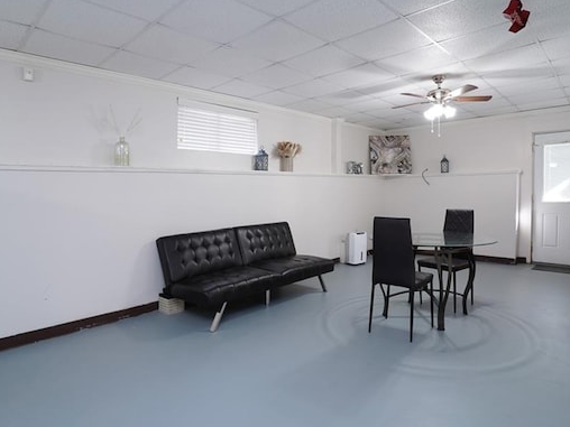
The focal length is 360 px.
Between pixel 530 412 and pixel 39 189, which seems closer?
pixel 530 412

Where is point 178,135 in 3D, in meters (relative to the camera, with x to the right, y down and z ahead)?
(-1.28, -0.95, 4.37)

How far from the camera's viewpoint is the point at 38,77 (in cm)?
329

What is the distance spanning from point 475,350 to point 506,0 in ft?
8.44

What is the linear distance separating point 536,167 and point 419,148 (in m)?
2.03

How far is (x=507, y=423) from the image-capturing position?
2036 mm

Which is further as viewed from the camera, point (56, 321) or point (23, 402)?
point (56, 321)

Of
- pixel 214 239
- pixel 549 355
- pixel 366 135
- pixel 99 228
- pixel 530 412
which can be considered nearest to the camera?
pixel 530 412

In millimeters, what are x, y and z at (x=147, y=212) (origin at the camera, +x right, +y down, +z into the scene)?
(-1478, -14, 3883)

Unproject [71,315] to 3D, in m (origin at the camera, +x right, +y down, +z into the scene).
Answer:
(-1.98, 0.94, 3.34)

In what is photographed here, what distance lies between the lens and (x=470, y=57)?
355cm

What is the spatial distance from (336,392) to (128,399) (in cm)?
130

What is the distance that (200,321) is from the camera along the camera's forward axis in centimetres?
360

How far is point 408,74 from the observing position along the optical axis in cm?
403

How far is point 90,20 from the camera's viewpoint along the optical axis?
2650mm

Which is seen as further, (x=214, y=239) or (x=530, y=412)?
(x=214, y=239)

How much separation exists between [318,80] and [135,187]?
2.37 metres

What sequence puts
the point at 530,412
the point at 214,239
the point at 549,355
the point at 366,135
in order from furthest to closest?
the point at 366,135 > the point at 214,239 > the point at 549,355 > the point at 530,412

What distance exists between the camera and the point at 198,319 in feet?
11.9

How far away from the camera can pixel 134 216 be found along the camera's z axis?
12.4ft

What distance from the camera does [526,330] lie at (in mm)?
3339

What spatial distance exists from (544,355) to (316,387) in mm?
1819

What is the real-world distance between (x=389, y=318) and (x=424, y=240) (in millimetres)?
863
